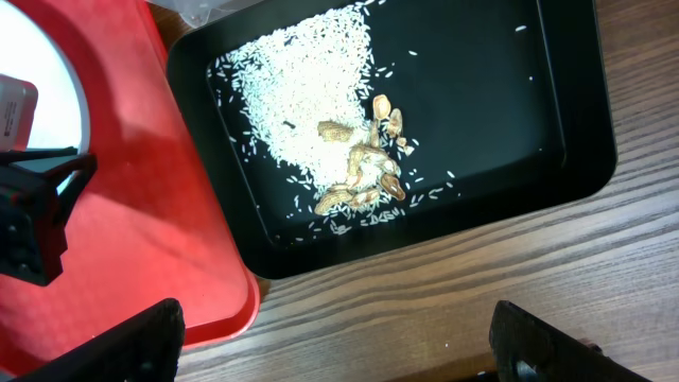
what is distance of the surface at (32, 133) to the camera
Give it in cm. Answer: 28.9 cm
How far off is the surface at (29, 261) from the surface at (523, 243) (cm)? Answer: 34.9 cm
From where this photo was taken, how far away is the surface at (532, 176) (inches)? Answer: 10.4 in
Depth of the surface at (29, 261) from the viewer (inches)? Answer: 8.3 in
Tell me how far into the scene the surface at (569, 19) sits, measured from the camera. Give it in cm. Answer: 21.7 cm
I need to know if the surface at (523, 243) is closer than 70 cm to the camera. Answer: yes
